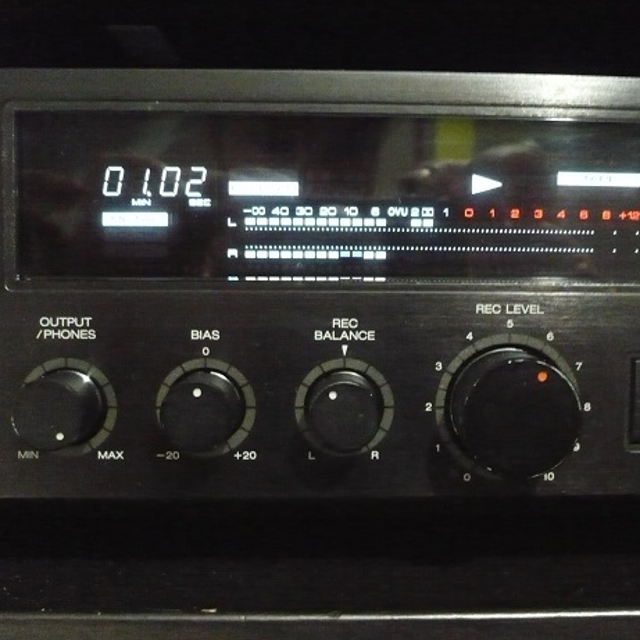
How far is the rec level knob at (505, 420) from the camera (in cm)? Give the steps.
Edges: (446, 412), (581, 412)
True size ≈ 3.1 cm
Size in the image = 581 − 446 = 135 px
Focal length ≈ 860 px
Depth = focal length × true size / size in the image = 860 × 3.1 / 135 = 19.7 cm
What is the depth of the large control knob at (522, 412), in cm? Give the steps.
Edges: (446, 412), (581, 412)
True size ≈ 3.1 cm
Size in the image = 581 − 446 = 135 px
Depth = focal length × true size / size in the image = 860 × 3.1 / 135 = 19.7 cm
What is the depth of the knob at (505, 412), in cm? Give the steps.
Edges: (445, 412), (581, 412)
True size ≈ 3.2 cm
Size in the image = 581 − 445 = 136 px
Depth = focal length × true size / size in the image = 860 × 3.2 / 136 = 20.2 cm
